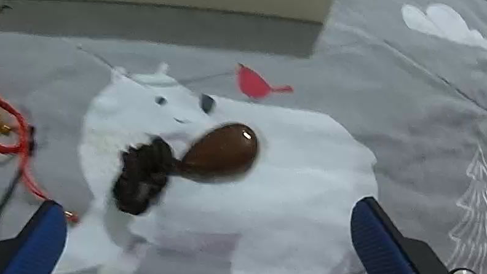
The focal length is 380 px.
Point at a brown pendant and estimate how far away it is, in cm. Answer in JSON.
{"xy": [224, 152], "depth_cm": 17.2}
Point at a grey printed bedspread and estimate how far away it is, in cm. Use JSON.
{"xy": [463, 85], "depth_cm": 20.3}
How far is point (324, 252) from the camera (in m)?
0.154
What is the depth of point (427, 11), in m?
0.237
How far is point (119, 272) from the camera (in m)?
0.148
